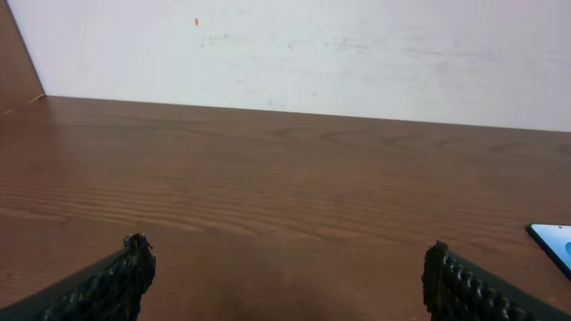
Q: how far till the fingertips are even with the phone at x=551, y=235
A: 18.9 centimetres
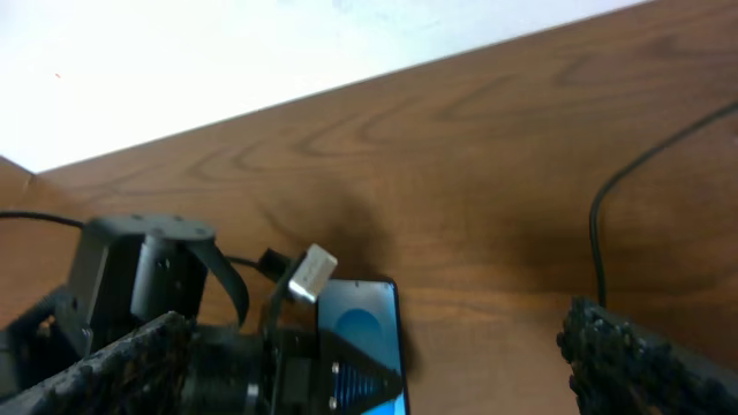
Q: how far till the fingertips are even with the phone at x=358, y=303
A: 19.9 centimetres
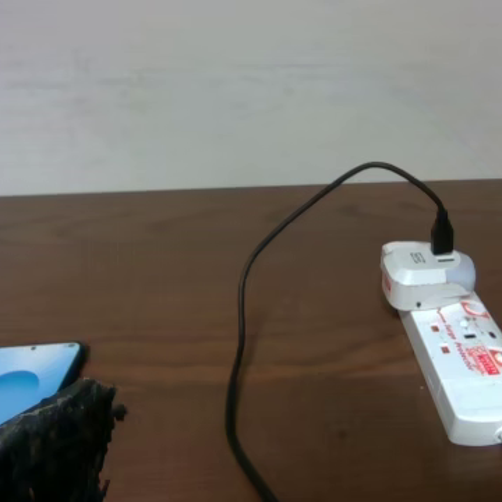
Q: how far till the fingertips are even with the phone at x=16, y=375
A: 17.4 centimetres
